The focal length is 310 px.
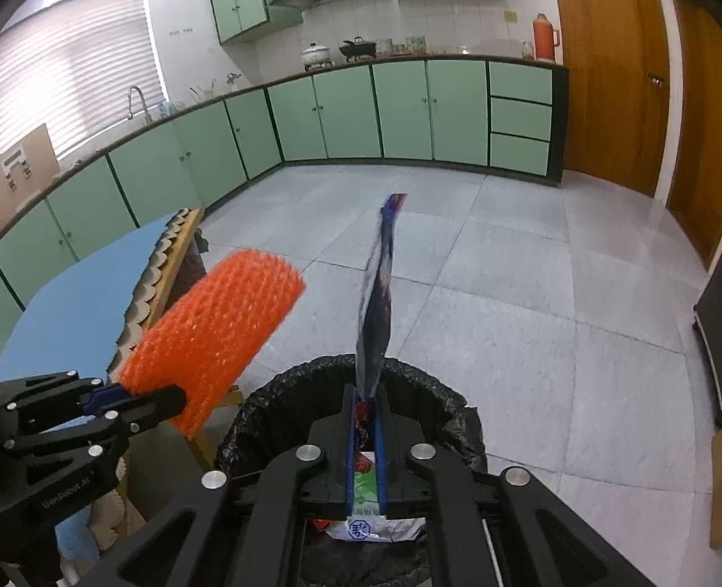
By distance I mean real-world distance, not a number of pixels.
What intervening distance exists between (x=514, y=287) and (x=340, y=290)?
60.0 centimetres

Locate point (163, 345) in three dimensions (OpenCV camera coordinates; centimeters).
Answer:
(-11.3, 2.8, 14.6)

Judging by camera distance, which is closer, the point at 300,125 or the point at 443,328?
the point at 443,328

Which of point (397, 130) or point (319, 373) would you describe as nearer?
point (319, 373)

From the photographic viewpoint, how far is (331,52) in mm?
1882

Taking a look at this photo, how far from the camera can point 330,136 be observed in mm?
2050

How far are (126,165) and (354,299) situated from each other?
153.4cm

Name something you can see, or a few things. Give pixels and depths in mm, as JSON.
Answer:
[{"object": "bin", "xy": [427, 403], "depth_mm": 406}]

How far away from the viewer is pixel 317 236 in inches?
53.92

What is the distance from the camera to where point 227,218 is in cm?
177.5

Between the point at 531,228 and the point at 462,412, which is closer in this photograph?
the point at 462,412

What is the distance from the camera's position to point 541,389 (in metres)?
0.65

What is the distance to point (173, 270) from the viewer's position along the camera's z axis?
1.167 feet

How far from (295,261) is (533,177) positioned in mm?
1482

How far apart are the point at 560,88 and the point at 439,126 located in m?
0.80

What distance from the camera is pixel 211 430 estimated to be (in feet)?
2.21

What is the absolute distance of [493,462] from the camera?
543mm

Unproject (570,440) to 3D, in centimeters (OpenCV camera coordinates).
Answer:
(49.4, 33.5, 53.1)
